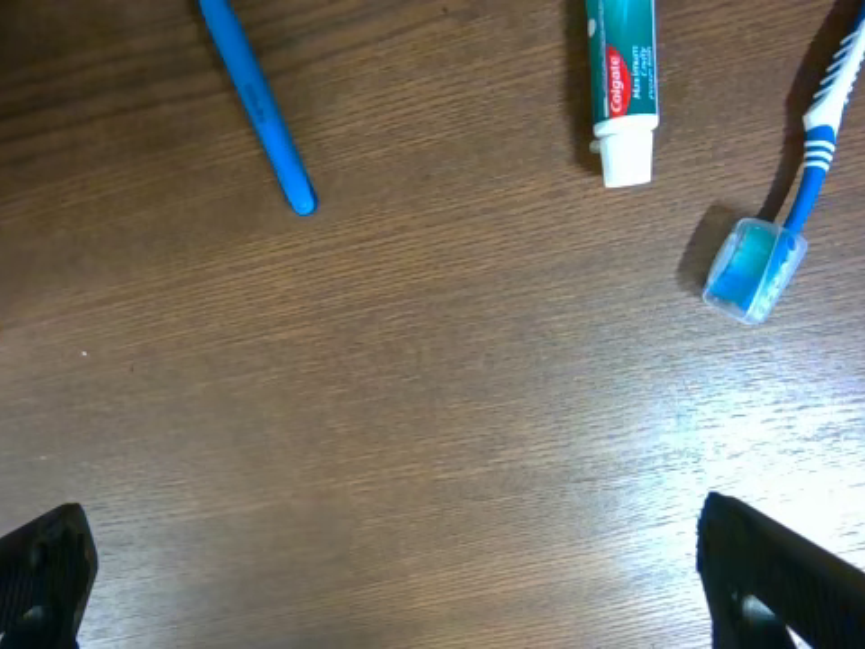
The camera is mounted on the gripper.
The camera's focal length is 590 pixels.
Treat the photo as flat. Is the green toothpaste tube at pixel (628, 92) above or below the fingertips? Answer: The green toothpaste tube at pixel (628, 92) appears above the fingertips in the photo.
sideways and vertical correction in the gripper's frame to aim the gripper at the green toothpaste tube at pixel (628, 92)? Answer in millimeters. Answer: It's 88 millimeters to the right and 60 millimeters up in the gripper's frame.
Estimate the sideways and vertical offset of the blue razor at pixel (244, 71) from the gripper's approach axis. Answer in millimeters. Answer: The sideways and vertical offset from the gripper's axis to the blue razor at pixel (244, 71) is 50 millimeters to the left and 66 millimeters up.
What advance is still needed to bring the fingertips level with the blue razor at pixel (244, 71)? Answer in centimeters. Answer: Close to 16.9 centimeters.
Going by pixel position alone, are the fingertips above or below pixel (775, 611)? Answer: In the 2D image, the fingertips are above pixel (775, 611).
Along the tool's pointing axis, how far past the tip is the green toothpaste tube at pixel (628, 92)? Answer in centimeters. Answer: About 14.7 centimeters along the axis.
